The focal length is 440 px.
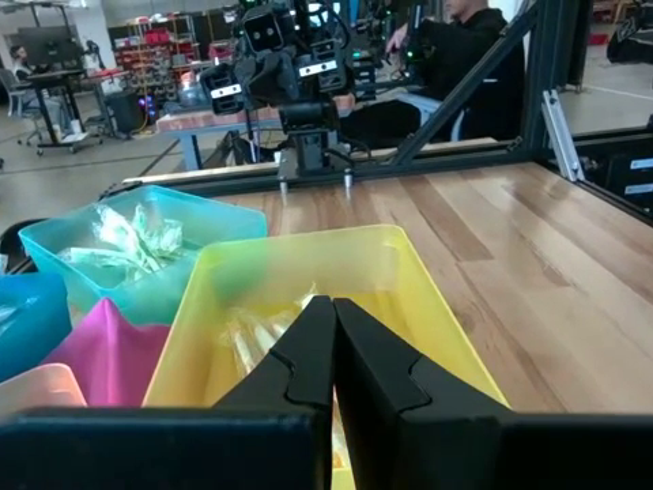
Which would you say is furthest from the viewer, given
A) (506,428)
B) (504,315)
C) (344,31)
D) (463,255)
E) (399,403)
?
(344,31)

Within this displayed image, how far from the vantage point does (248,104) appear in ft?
1.881

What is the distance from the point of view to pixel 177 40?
4.495 meters

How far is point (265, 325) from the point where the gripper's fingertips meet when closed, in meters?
0.289

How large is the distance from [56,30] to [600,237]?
520.3 centimetres

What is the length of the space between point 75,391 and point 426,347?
0.810ft

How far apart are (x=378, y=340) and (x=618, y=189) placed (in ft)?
2.805

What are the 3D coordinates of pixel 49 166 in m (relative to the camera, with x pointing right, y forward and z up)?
(-3.094, 4.671, 0.877)

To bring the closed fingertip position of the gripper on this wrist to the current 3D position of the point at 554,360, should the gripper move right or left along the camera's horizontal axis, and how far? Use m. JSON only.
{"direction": "right", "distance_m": 0.165}

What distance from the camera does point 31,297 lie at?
39.2cm

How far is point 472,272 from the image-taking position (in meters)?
0.456

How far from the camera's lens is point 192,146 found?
5.694 ft

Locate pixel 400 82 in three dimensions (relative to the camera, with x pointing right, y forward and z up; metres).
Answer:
(0.325, 1.993, 0.723)

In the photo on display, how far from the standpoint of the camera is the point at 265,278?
1.355 feet

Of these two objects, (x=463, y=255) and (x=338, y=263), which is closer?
(x=338, y=263)

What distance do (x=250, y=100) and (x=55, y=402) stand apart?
40.7 cm

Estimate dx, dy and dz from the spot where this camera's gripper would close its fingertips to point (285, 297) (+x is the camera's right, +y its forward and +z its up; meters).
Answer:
(-0.042, 0.313, -0.030)

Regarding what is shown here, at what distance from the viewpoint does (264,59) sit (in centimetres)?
54.7

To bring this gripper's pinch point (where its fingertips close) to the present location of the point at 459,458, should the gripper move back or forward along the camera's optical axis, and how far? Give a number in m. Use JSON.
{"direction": "back", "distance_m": 0.066}

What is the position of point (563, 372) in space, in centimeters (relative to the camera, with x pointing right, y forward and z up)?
(16.7, 32.2, -9.0)

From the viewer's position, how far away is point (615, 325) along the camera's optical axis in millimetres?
364

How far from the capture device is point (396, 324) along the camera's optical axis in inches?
15.16

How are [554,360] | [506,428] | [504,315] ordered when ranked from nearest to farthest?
1. [506,428]
2. [554,360]
3. [504,315]

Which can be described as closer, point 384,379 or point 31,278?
point 384,379

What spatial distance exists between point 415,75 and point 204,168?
1.006 meters

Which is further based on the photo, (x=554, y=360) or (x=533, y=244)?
(x=533, y=244)

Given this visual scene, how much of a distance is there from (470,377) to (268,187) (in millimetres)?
553
